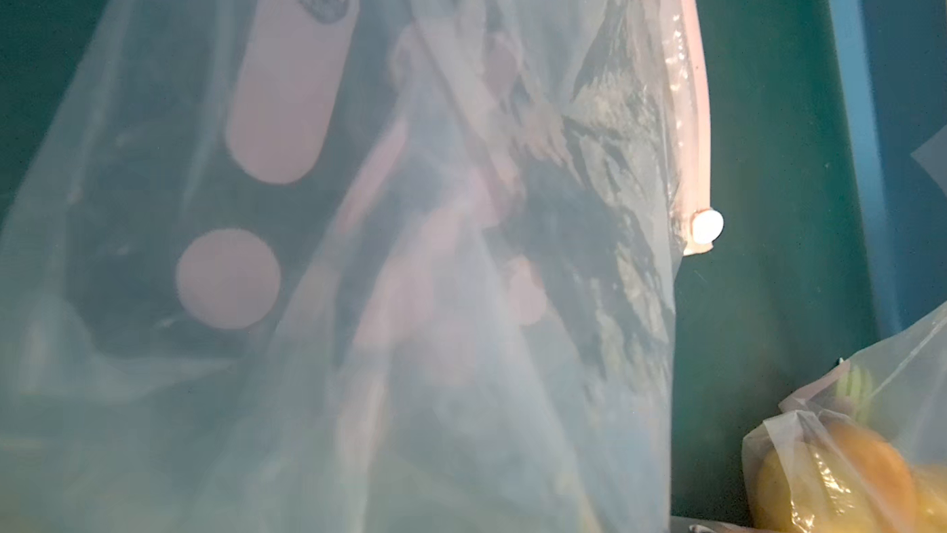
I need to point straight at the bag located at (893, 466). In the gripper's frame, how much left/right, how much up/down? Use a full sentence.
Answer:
It's 226 mm to the right and 116 mm down in the gripper's frame.
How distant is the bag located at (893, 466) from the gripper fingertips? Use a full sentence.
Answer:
Distance from the claw tips to the bag located at (893, 466) is estimated at 281 mm.
